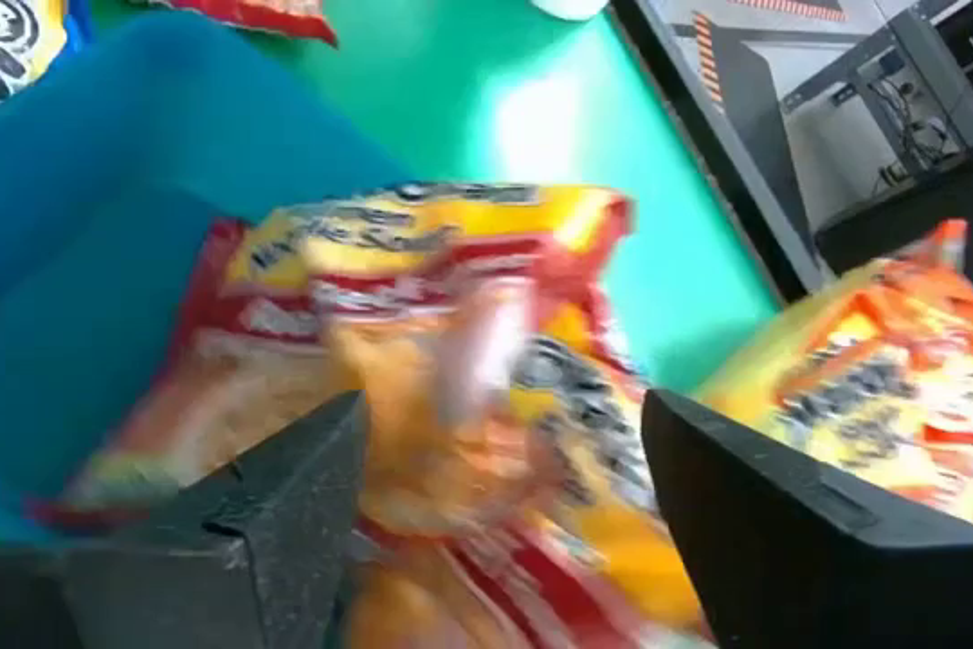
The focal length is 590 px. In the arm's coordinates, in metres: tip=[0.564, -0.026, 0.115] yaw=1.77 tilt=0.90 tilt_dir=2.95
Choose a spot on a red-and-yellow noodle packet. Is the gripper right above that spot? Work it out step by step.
Red-and-yellow noodle packet: pixel (433, 386)
Spot straight below the gripper: (480, 439)
Error right in the picture ≈ -0.012 m
Error up in the picture ≈ 0.008 m
Picture right, in the arm's axes = (cos(yaw), sin(yaw)) = (cos(1.77), sin(1.77)) = (-0.198, 0.980)
Picture up, in the arm's axes = (-sin(yaw), cos(yaw)) = (-0.980, -0.198)
Move = error right * picture right + error up * picture up = -0.012 * (-0.198, 0.980) + 0.008 * (-0.980, -0.198) = (-0.005, -0.013) m
Target = tip + move = (0.564, -0.026) + (-0.005, -0.013) = (0.559, -0.039) m
Length of the move = sqrt((-0.005)^2 + (-0.013)^2) = 0.014 m
Lined up (within 0.02 m)? 0.014 < 0.02, so yes
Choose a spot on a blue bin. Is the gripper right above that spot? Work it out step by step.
Blue bin: pixel (54, 343)
Spot straight below the gripper: (480, 439)
Error right in the picture ≈ -0.094 m
Error up in the picture ≈ 0.035 m
Picture right, in the arm's axes = (cos(yaw), sin(yaw)) = (cos(1.77), sin(1.77)) = (-0.198, 0.980)
Picture up, in the arm's axes = (-sin(yaw), cos(yaw)) = (-0.980, -0.198)
Move = error right * picture right + error up * picture up = -0.094 * (-0.198, 0.980) + 0.035 * (-0.980, -0.198) = (-0.016, -0.099) m
Target = tip + move = (0.564, -0.026) + (-0.016, -0.099) = (0.548, -0.125) m
Length of the move = sqrt((-0.016)^2 + (-0.099)^2) = 0.100 m
Lined up (within 0.02 m)? 0.100 >= 0.02, so no
